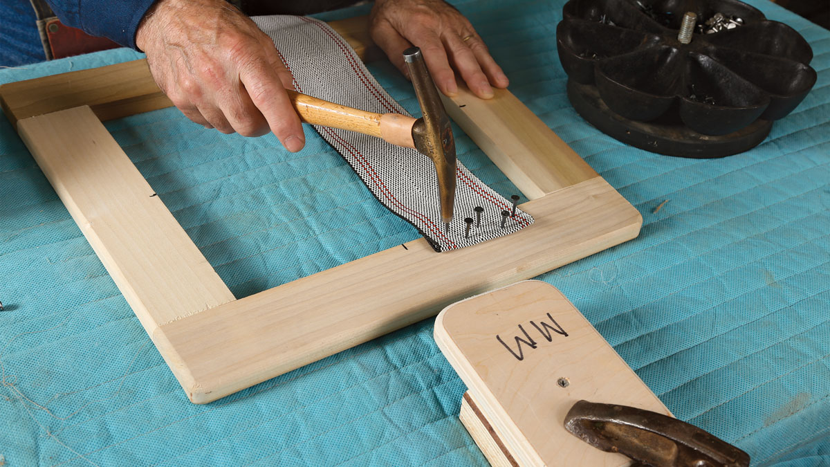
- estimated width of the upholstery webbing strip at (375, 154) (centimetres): 6.6
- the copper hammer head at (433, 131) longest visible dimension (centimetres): 12.3
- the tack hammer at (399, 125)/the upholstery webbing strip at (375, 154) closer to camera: tack hammer
